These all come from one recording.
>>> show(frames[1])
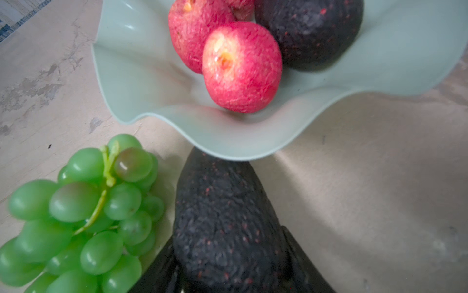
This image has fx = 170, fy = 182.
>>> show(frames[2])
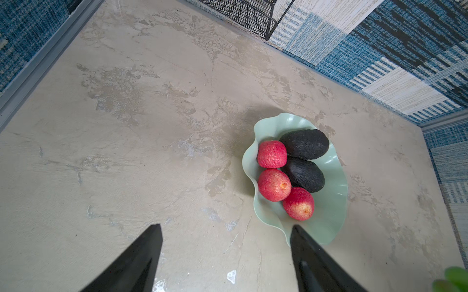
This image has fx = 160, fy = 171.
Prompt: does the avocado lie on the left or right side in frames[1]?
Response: right

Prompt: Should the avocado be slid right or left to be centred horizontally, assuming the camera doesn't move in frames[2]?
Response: left

